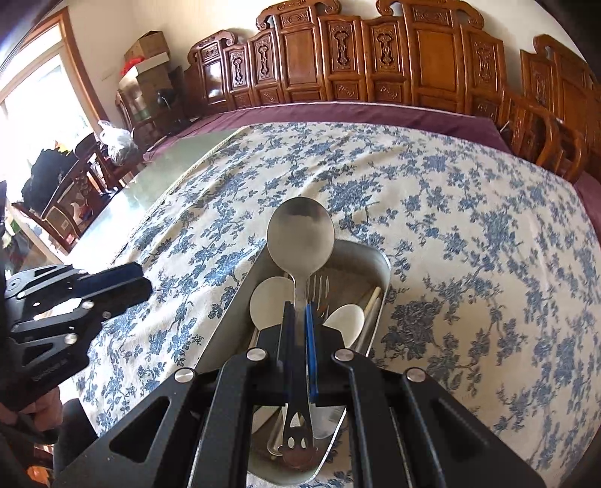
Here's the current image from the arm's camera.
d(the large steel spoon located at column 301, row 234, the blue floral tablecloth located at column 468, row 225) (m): 0.25
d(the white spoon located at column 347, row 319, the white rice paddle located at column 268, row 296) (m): 0.08
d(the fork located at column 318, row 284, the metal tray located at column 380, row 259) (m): 0.08
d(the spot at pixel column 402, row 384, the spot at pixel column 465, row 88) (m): 1.21
